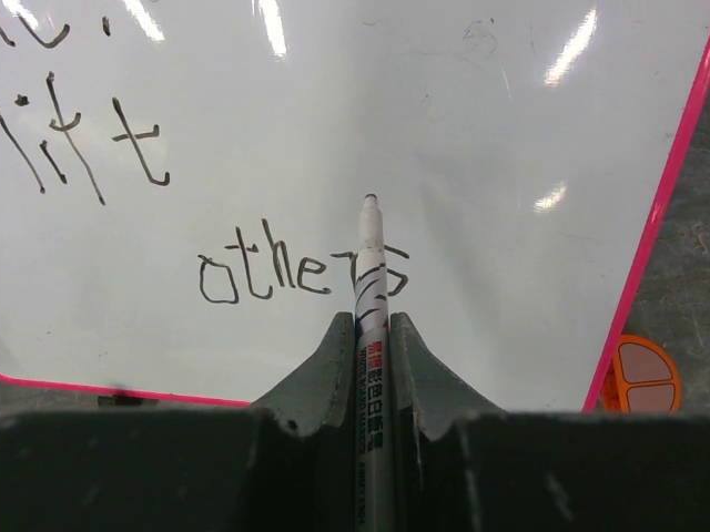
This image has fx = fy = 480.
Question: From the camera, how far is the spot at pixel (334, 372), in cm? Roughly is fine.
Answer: 9

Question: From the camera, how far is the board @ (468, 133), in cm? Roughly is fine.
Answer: 19

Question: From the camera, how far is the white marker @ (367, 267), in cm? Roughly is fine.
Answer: 15

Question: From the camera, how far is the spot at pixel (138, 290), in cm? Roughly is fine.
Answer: 28

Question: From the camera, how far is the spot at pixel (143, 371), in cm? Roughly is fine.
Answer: 33

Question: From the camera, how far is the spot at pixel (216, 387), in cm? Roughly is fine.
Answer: 32

